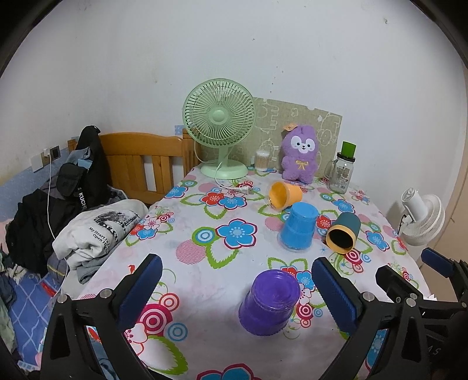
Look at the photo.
<question>If this image loads line by line from the top down, which of the blue cup located at 296,234 or the purple cup located at 265,310 appears on screen first?</question>
<answer>the blue cup</answer>
<question>If a cord tied at the lens exactly reached the purple plush, would it be too short for the purple cup located at 265,310?</question>
<answer>no</answer>
<question>If the purple cup located at 265,310 and the purple plush were lined up directly in front of the lens without changing how far each is from it, which would be at least partly hidden, the purple cup located at 265,310 or the purple plush?</question>
<answer>the purple plush</answer>
<question>Would the blue cup located at 296,234 fit inside a box that only just holds the purple plush?</question>
<answer>yes</answer>
<question>From the camera's view, which side of the purple plush faces away from the green fan, left or right, so a sideways reach there won't hit the green fan?</question>
<answer>right</answer>
<question>Were the photo printed and hung upside down on a wall, which of the green fan or the purple cup located at 265,310 would be seen nearer the floor?</question>
<answer>the green fan</answer>
